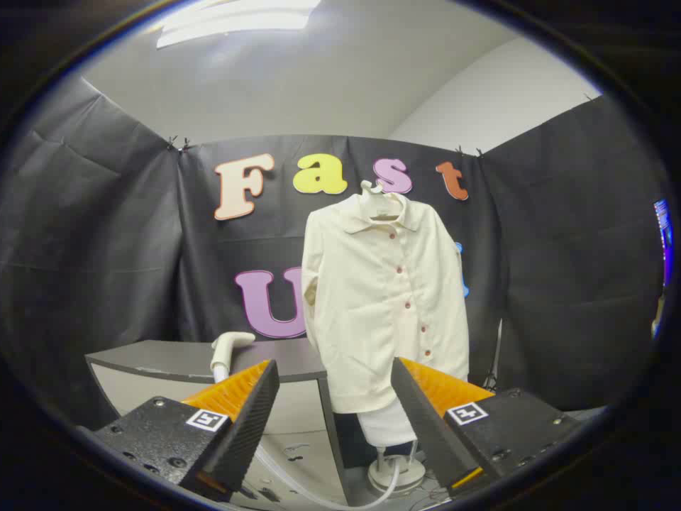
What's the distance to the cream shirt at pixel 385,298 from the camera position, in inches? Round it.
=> 20 inches
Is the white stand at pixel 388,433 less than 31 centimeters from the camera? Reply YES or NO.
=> NO
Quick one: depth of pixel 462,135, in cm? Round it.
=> 131 centimeters
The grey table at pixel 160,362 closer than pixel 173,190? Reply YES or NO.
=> YES
